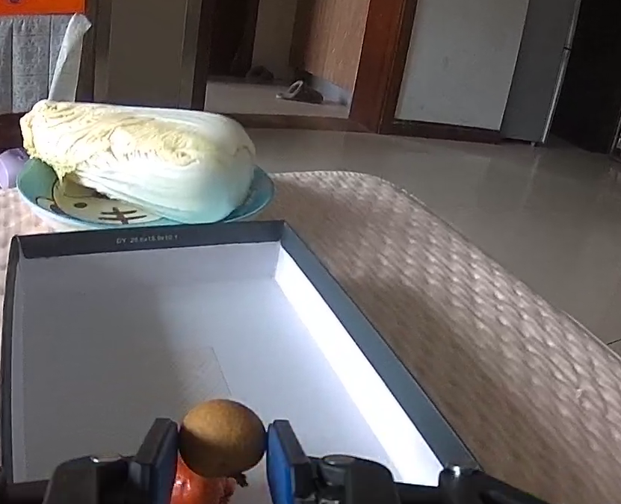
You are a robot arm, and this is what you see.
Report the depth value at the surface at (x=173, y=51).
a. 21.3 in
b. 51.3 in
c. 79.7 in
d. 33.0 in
c
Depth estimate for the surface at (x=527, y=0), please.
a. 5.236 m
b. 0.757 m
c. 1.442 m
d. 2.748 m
d
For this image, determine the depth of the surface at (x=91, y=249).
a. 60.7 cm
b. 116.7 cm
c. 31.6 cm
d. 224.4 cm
c
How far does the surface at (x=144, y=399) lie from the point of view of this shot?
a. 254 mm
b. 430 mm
a
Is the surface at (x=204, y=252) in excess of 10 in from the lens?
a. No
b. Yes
b
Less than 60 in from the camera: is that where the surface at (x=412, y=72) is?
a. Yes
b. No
b
